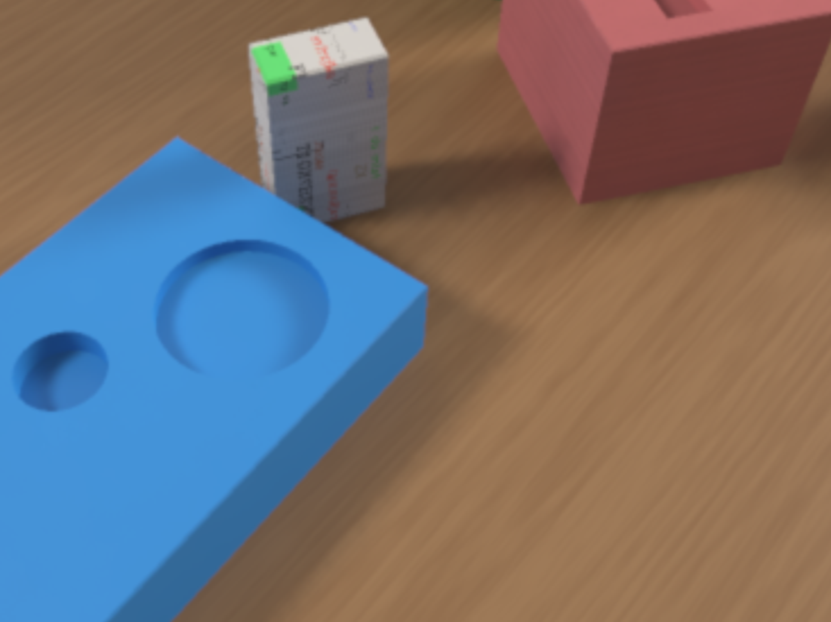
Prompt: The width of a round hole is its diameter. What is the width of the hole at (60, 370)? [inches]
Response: 0.8

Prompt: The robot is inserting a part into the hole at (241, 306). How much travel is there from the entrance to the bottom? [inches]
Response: 0.2

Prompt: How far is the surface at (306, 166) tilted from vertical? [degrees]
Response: 0

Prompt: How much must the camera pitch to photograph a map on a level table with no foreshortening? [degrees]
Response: 37

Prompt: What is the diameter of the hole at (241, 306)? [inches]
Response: 1.6

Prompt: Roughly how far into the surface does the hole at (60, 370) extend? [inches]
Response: 0.3

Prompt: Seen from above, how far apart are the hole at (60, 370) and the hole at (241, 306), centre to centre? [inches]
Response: 1.7

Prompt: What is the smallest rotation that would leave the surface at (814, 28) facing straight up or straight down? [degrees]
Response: 89

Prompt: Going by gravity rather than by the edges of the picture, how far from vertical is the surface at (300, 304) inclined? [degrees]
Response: 90

